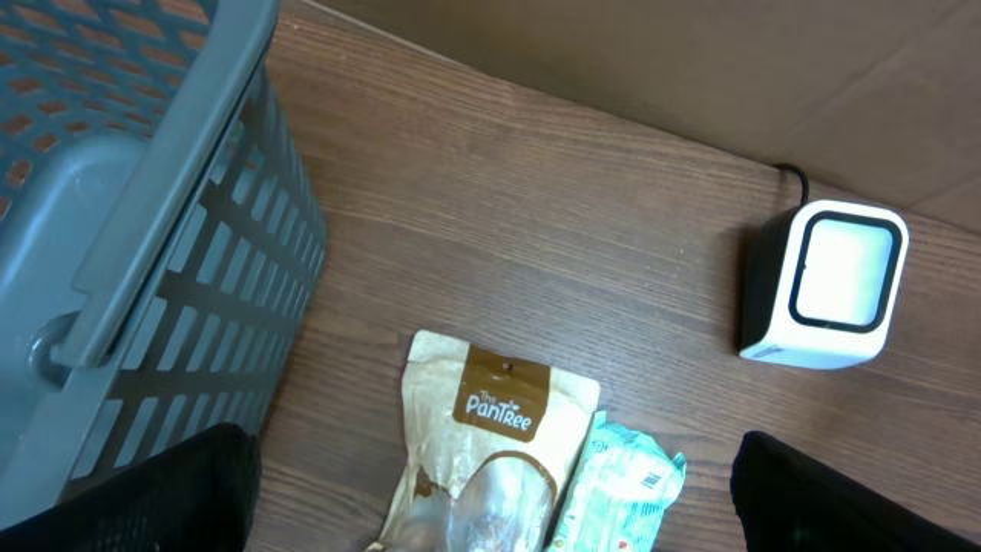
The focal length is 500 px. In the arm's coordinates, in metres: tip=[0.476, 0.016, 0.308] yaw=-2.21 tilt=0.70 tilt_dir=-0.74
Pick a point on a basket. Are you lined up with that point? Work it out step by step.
Basket: at (164, 230)
Going straight down, the gripper lands at: (457, 414)
Offset right in the picture ≈ -0.086 m
Offset up in the picture ≈ 0.053 m
Picture right, in the arm's axes = (cos(yaw), sin(yaw)) = (cos(-2.21), sin(-2.21)) = (-0.597, -0.803)
Picture up, in the arm's axes = (-sin(yaw), cos(yaw)) = (0.803, -0.597)
Move = offset right · picture right + offset up · picture up = -0.086 · (-0.597, -0.803) + 0.053 · (0.803, -0.597) = (0.094, 0.037) m
Goal = tip + move = (0.476, 0.016) + (0.094, 0.037) = (0.570, 0.053) m
Distance to move = √(0.094² + 0.037²) = 0.101 m
Lined up (within 0.02 m)? 0.101 ≥ 0.02, so no
